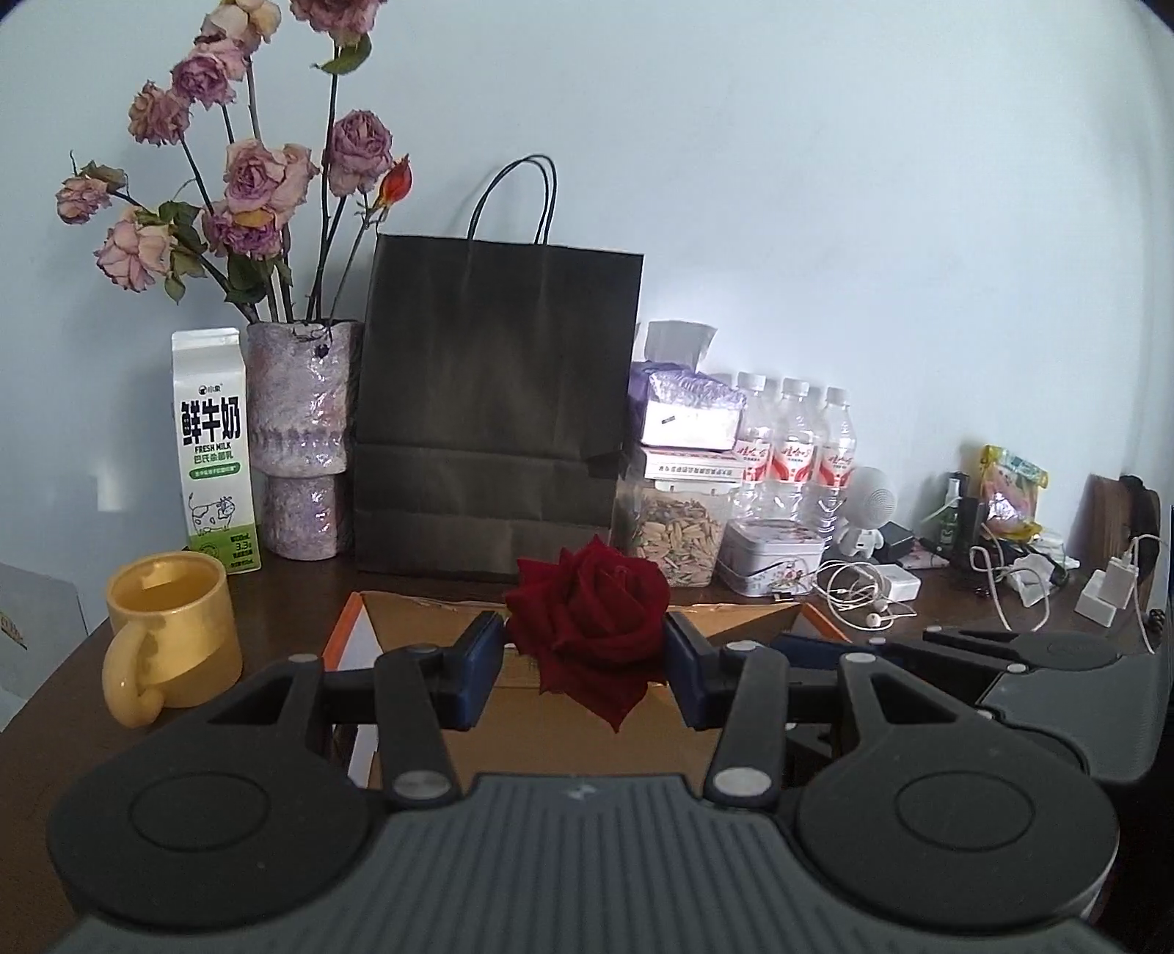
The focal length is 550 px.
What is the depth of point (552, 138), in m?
0.520
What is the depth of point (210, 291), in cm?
51.2
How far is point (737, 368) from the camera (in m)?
0.627
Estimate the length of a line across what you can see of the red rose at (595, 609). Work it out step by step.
True size ≈ 4.2 cm
Opposite edges: (551, 693), (624, 556)
Size in the image = √((624 − 551)² + (693 − 556)²) = 155 px
